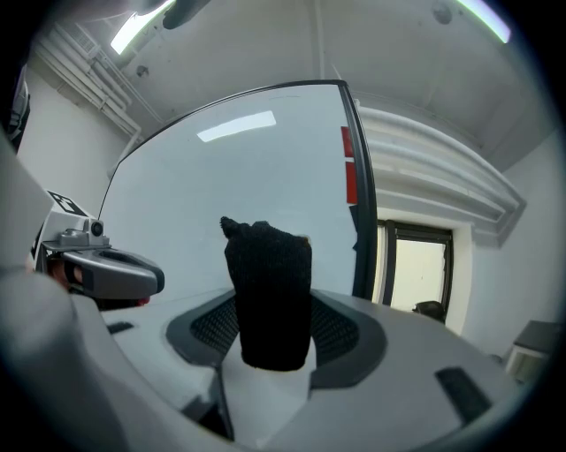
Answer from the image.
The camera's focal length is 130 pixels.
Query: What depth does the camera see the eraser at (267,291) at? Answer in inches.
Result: 3.3
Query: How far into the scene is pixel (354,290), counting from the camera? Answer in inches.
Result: 4.7
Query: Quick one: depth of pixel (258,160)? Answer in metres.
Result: 0.187
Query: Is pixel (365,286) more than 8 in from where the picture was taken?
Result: No.
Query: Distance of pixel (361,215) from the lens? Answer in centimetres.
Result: 13.6
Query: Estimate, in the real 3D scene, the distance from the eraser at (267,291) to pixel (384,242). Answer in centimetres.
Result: 151.8
